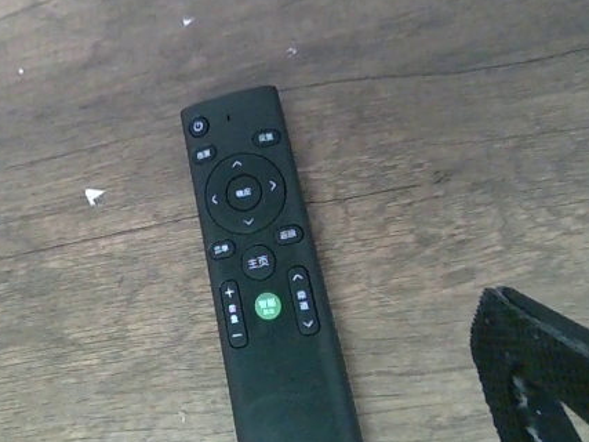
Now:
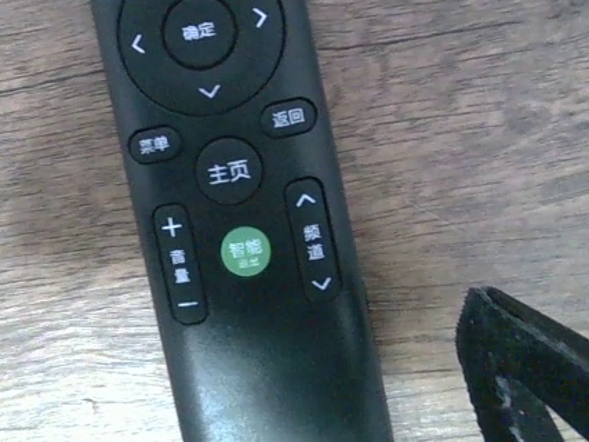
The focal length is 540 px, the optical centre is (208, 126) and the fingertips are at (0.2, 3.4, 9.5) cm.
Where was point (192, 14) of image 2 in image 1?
[240, 184]
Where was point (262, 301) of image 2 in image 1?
[277, 334]
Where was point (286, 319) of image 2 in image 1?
[290, 345]
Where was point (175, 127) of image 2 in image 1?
[232, 240]
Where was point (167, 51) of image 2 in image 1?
[228, 203]
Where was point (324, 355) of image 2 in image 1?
[312, 367]
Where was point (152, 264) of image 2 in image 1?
[219, 315]
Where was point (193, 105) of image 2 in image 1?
[240, 229]
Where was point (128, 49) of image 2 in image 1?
[210, 202]
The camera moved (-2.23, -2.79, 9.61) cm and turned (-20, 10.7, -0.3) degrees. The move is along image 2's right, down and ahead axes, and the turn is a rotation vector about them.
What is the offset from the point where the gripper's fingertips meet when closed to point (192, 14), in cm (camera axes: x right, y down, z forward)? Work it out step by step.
Same point in image 1: (240, 184)
Lens distortion: small
Corrected for the turn = (240, 184) rotated by (20, -10.7, 0.3) degrees = (137, -8)
Disparity in x = 137 − 192 = -55 px
Pixels from centre = 137 − 208 = -71 px
Depth = (focal length × move right − pixels from centre × move ahead) / disparity = (540 × (-2.23) − (-71) × 9.61) / (-55) = (-1204.2 − (-682.31)) / (-55) = -521.89 / (-55) = 9.5 cm
Right of the camera = (x − centre x) × depth / focal length = (192 − 208) × 9.5 / 540 = -0.3 cm
Down from the camera = (y − centre y) × depth / focal length = (14 − 126) × 9.5 / 540 = -2.0 cm
From the fingertips = (right, down, depth) − fingertips = (-0.3, -2.0, 9.5) − (0.2, 3.4, 9.5) = (-0.5, -5.4, 0.0) cm
If I closed now, would that point be between the fingertips? no
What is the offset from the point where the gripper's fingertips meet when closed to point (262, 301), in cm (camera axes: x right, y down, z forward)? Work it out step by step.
Same point in image 1: (277, 334)
Lens distortion: small
Corrected for the turn = (277, 334) rotated by (20, -10.7, 0.3) degrees = (173, 135)
Disparity in y = 135 − 301 = -166 px
Pixels from centre = 135 − 126 = 9 px
Depth = (focal length × move down − pixels from centre × move ahead) / disparity = (540 × (-2.79) − 9 × 9.61) / (-166) = (-1506.6 − 86.49) / (-166) = -1593.09 / (-166) = 9.6 cm
Right of the camera = (x − centre x) × depth / focal length = (262 − 208) × 9.6 / 540 = 1.0 cm
Down from the camera = (y − centre y) × depth / focal length = (301 − 126) × 9.6 / 540 = 3.1 cm
From the fingertips = (right, down, depth) − fingertips = (1.0, 3.1, 9.6) − (0.2, 3.4, 9.5) = (0.8, -0.3, 0.1) cm
If I closed now, would that point be between the fingertips? yes
